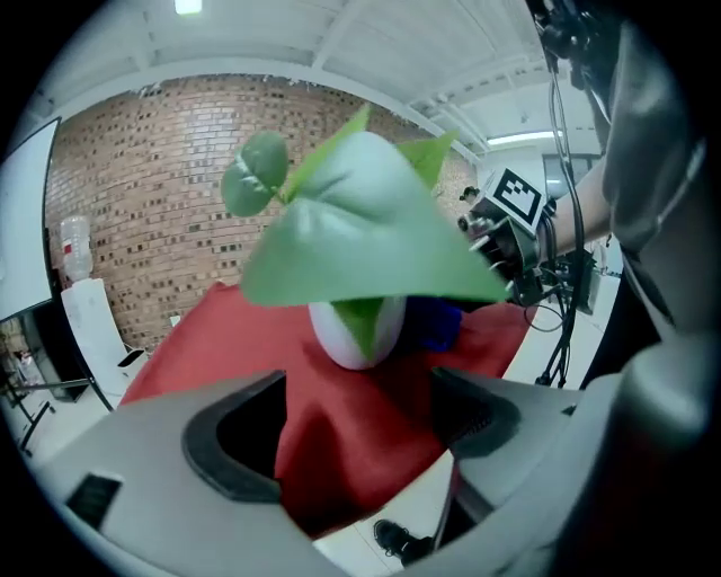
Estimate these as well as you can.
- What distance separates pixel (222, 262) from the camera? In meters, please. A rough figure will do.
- Looks like 1.21 meters.
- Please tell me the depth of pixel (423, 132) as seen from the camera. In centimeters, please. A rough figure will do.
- The camera is 211 centimeters from pixel (423, 132).
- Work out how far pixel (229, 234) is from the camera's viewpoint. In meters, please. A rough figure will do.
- The depth is 1.19 meters.
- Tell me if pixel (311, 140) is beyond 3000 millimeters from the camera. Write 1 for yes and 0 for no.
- 0
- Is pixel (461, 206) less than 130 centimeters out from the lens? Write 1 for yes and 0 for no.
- 0
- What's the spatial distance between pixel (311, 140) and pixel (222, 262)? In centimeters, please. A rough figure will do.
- Looks like 142 centimeters.
